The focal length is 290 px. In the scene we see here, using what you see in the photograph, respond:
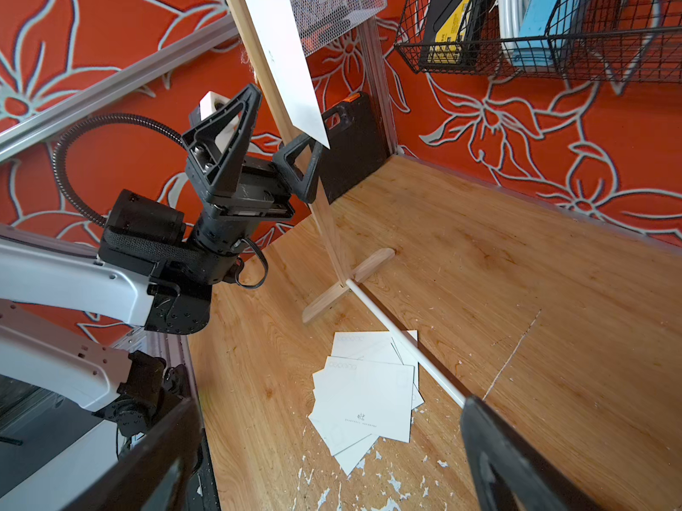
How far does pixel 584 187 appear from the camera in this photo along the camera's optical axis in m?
0.513

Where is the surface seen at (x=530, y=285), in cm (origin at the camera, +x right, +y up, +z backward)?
(29.9, -4.4, -46.5)

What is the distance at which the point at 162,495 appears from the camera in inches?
2.92

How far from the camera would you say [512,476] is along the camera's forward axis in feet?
0.234

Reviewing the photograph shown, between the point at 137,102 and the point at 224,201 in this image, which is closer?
the point at 224,201

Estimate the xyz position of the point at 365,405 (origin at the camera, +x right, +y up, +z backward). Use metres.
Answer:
(0.035, -0.204, -0.423)

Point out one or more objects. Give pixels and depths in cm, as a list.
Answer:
- white rod [416,350]: 43.2 cm

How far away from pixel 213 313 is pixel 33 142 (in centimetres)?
42.1

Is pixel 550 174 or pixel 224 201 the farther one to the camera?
pixel 550 174

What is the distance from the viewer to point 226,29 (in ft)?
1.772

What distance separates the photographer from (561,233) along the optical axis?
51.1 cm

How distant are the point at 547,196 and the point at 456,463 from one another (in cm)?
49.0

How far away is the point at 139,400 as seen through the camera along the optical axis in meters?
0.393

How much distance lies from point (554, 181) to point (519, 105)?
5.84 inches

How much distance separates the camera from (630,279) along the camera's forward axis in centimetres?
42.6

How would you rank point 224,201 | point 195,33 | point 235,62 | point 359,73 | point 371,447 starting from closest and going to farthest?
point 224,201
point 371,447
point 195,33
point 235,62
point 359,73

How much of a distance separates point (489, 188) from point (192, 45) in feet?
2.158

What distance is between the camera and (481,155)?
65.2cm
